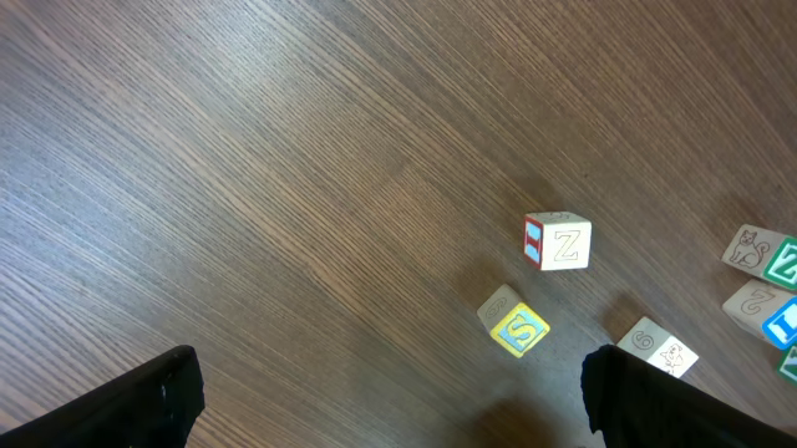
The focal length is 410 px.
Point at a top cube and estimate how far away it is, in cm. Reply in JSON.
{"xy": [762, 249], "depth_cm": 26.6}
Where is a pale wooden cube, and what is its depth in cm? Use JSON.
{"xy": [649, 341], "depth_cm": 27.7}
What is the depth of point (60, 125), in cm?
23.2
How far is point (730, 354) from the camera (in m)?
0.311
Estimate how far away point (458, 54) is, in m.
0.243
